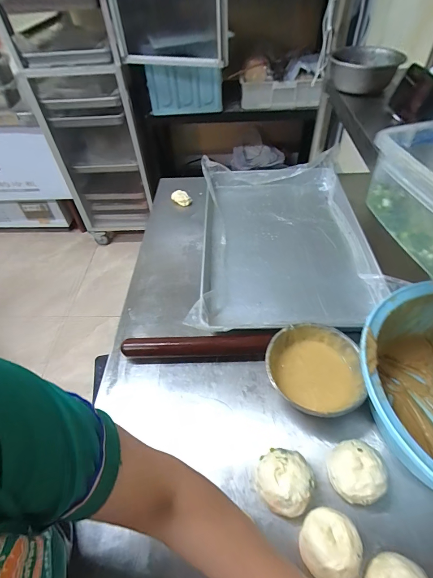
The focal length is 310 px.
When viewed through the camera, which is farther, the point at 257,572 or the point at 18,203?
the point at 18,203

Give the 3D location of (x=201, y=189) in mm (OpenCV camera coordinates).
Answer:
(-50, -342, 1053)

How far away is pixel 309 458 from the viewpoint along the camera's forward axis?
1.679 ft

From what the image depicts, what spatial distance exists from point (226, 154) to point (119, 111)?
0.809 meters

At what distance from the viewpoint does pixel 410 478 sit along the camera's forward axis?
47.2cm

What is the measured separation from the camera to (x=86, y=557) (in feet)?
1.409

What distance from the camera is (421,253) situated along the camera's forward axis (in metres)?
0.342

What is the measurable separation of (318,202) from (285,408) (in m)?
0.647

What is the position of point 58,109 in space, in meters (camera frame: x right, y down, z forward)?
(-0.923, -1.044, 1.790)

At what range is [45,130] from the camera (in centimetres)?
189.0

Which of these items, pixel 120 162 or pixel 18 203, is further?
pixel 18 203

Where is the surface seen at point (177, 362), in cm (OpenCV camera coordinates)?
(-7.8, 14.8, 62.2)

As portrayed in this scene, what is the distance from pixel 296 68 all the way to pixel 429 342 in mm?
1492

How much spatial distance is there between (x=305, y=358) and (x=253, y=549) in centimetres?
31.2

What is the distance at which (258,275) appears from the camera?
0.761 metres

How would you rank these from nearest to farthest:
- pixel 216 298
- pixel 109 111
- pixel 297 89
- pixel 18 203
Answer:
pixel 216 298 < pixel 297 89 < pixel 109 111 < pixel 18 203

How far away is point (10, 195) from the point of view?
2.308 meters

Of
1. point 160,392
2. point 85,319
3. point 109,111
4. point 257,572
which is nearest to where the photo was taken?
point 257,572

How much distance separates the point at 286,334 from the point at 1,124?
238.7 centimetres

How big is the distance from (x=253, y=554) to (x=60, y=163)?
7.397 ft

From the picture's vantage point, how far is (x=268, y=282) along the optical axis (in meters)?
0.747

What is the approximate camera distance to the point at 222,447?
21.18 inches

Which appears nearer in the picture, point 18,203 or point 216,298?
point 216,298
